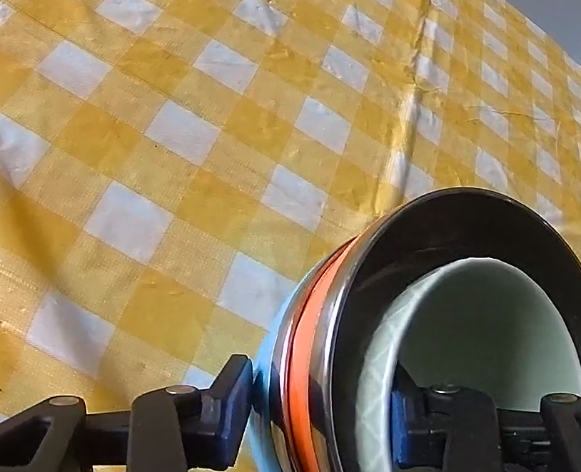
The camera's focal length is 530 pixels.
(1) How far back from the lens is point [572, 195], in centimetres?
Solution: approx. 39.6 cm
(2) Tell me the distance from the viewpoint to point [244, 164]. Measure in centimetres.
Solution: approx. 25.2 cm
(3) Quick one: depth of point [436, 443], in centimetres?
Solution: approx. 9.4 cm
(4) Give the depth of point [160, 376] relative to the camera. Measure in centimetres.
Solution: approx. 19.2 cm
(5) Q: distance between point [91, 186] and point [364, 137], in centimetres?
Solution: approx. 15.8 cm
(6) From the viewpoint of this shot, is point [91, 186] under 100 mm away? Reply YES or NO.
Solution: NO
